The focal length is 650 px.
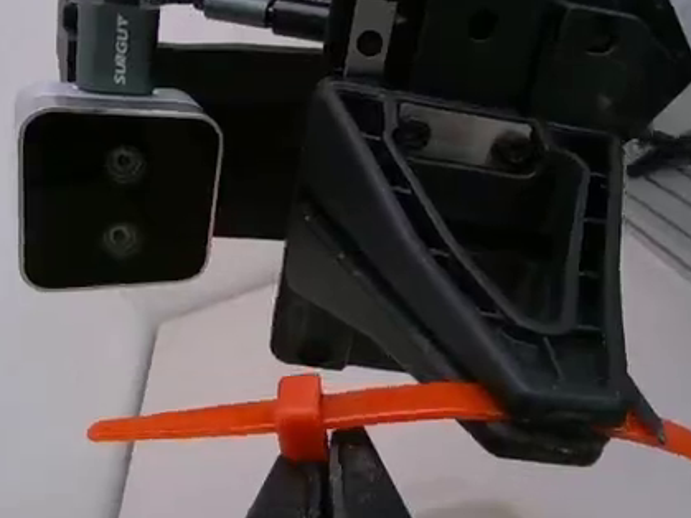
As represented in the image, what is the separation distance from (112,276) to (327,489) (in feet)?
0.289

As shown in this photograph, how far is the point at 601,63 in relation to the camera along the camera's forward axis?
0.138 meters

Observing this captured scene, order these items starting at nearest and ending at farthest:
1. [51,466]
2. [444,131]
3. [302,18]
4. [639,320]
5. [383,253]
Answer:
[383,253], [444,131], [302,18], [51,466], [639,320]

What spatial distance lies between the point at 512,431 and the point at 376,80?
92 millimetres

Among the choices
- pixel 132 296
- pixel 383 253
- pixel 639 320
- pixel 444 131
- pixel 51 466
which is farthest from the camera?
pixel 132 296

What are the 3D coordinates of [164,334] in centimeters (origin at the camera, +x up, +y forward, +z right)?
(-11.5, 99.1, -28.0)

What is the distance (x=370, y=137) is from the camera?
0.122 metres

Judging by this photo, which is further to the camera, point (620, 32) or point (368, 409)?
point (620, 32)

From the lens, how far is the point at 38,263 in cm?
13.7

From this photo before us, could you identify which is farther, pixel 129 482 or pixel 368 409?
pixel 129 482

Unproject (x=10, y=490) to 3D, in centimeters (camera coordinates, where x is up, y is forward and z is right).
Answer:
(-20.3, 56.2, -29.4)

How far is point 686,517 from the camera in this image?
1.657 ft

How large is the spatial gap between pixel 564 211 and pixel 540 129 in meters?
0.021

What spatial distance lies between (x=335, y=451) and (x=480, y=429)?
0.020 m

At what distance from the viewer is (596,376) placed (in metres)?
0.084

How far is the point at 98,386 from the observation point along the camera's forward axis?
0.777 metres

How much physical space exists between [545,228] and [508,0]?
5.2 centimetres

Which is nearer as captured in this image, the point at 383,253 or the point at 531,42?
the point at 383,253

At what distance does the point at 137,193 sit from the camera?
0.141m

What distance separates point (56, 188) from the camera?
13.2cm

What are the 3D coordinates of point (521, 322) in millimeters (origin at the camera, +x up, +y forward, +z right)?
(-8, 88, 24)

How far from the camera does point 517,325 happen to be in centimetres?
8.8

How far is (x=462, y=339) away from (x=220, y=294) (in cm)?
95.9
